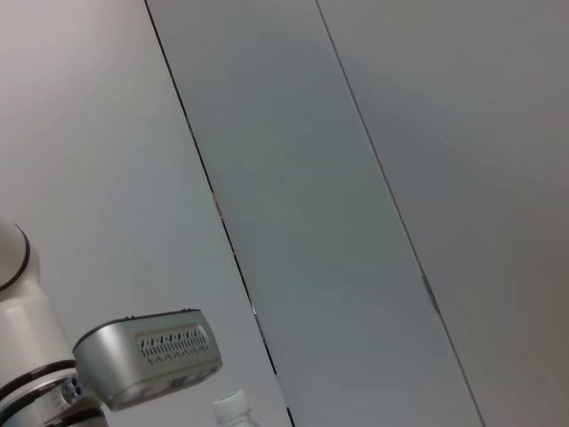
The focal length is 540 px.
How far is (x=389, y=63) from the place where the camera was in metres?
0.617

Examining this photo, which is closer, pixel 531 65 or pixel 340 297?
pixel 531 65

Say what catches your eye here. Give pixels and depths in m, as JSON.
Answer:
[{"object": "bottle cap", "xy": [233, 407], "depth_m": 0.474}]

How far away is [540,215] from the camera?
1.702 ft

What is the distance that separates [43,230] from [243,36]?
1.399 ft

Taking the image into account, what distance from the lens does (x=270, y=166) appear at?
0.837 m

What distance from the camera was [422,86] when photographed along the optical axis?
590 millimetres

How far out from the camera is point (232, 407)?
474mm

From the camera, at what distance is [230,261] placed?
973 mm

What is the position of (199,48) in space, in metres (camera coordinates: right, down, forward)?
(-0.154, -0.283, 0.921)

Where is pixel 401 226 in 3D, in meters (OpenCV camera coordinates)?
(0.136, 0.014, 0.659)

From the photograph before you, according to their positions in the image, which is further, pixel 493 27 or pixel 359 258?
pixel 359 258

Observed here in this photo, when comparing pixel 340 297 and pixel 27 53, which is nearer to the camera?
pixel 340 297

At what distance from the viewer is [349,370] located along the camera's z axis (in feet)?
2.607

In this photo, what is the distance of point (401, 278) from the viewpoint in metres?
0.677

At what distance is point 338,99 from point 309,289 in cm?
29.9

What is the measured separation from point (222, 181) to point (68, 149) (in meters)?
0.257

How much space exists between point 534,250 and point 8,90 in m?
0.800
